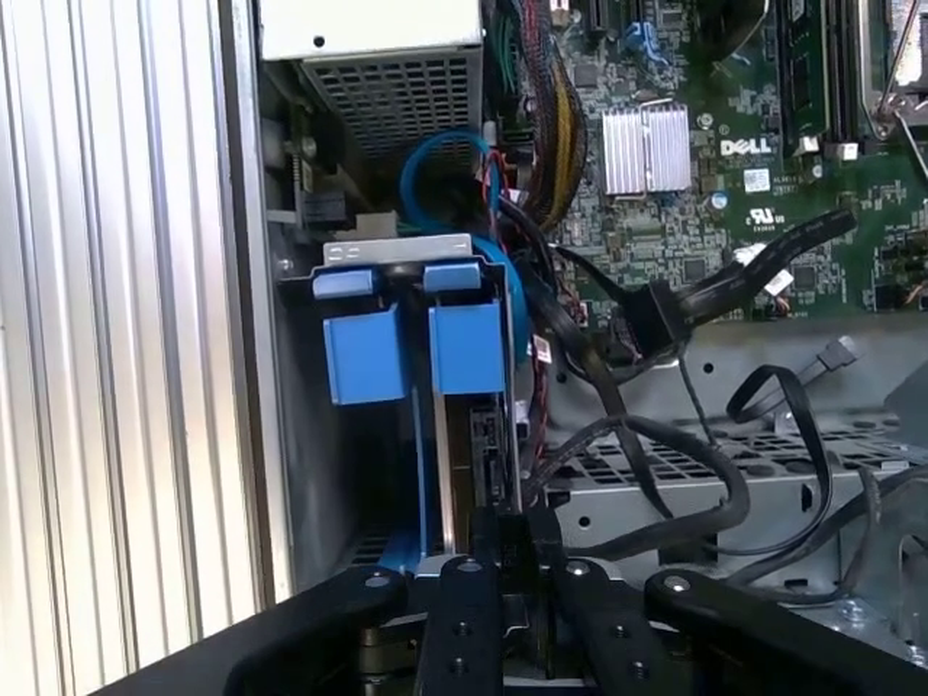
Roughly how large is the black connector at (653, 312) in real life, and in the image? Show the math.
Real span ≈ 3.4 cm
Opposite edges: (642, 287), (669, 348)
Span in the image = √((669 − 642)² + (348 − 287)²) = 67 px
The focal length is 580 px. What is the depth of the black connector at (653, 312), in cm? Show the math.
Distance = focal length × real span / span in the image = 580 × 3.4 / 67 = 29.4 cm
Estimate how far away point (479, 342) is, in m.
0.170
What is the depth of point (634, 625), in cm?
9.0
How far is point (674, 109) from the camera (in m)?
0.296
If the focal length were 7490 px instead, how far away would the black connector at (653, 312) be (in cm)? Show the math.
Distance = focal length × real span / span in the image = 7490 × 3.4 / 67 = 380.1 cm
